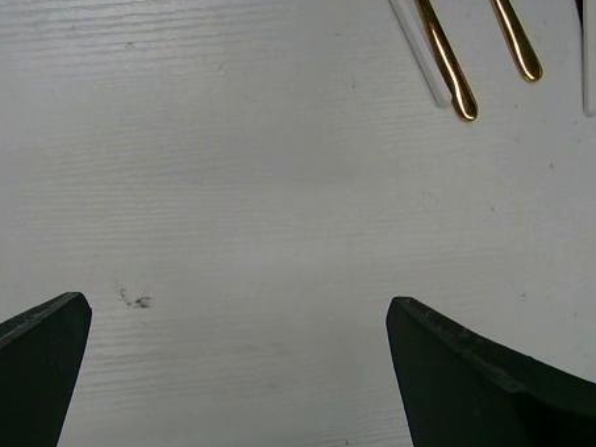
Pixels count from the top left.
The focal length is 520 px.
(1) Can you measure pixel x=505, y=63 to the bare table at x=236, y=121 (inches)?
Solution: I get 5.6 inches.
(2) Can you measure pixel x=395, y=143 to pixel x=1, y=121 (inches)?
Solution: I get 7.8 inches.
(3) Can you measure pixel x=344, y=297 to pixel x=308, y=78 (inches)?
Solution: I get 4.6 inches.
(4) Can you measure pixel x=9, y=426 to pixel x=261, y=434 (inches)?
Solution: I get 8.1 inches.
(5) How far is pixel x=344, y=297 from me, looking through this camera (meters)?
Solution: Approximately 0.282 meters.
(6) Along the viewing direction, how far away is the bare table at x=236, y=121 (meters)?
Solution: I'd estimate 0.260 meters.
